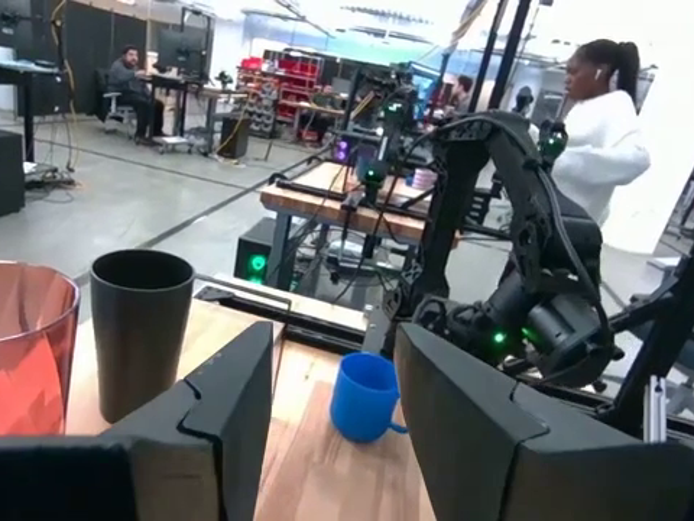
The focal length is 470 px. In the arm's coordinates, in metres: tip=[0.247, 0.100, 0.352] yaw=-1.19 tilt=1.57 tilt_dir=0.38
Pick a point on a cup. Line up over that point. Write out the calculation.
Cup: pixel (140, 277)
Where the gripper would land: below the picture
Offset right in the picture ≈ -0.128 m
Offset up in the picture ≈ 0.270 m
Picture right, in the arm's axes = (cos(yaw), sin(yaw)) = (cos(-1.19), sin(-1.19)) = (0.372, -0.928)
Picture up, in the arm's axes = (-sin(yaw), cos(yaw)) = (0.928, 0.372)
Move = offset right * picture right + offset up * picture up = -0.128 * (0.372, -0.928) + 0.270 * (0.928, 0.372) = (0.203, 0.219) m
Goal = tip + move = (0.247, 0.100) + (0.203, 0.219) = (0.450, 0.319) m
Distance to move = sqrt(0.203^2 + 0.219^2) = 0.299 m
Lined up before moving (within 0.02 m)? 0.299 >= 0.02, so no
